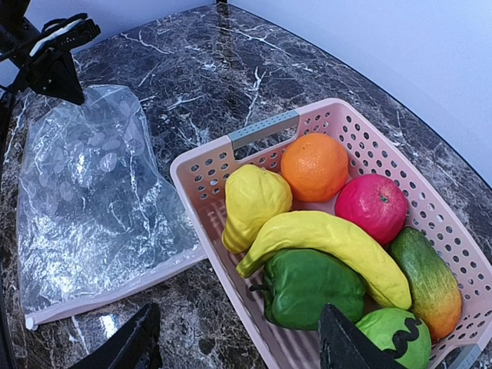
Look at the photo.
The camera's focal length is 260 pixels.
How far forward along the gripper's axis does the red round fruit sit relative to the gripper's fingertips?
[A] 5.1 inches [B] 10.1 inches [C] 2.6 inches [D] 19.8 inches
A
Exercise: find the lateral displacement from the fingertips to the red round fruit.
[A] left: 4.7 inches [B] right: 4.7 inches
B
How far do I need to slide sideways to line up with the orange?
[A] left: 2.9 inches [B] right: 2.9 inches
B
